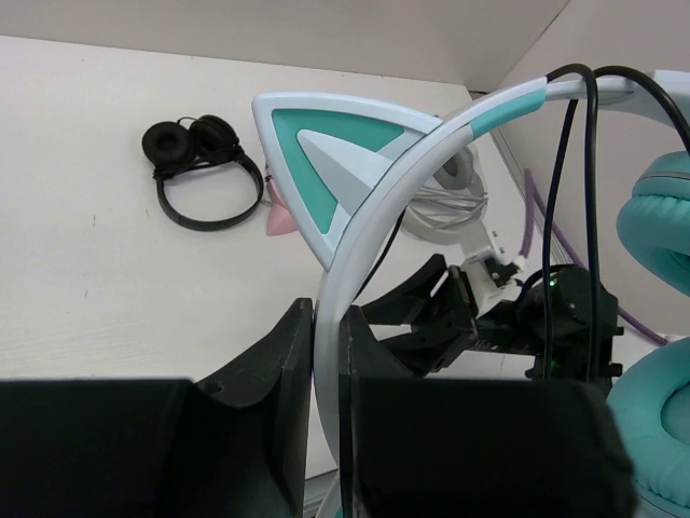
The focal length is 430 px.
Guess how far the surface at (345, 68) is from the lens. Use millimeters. 854 mm
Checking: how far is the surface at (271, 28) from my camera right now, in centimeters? 72.3 cm
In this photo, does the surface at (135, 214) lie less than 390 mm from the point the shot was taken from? Nope
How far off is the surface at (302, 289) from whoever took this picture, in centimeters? 60.9 cm
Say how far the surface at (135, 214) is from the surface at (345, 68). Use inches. 20.4 in
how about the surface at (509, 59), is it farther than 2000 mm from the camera Nope
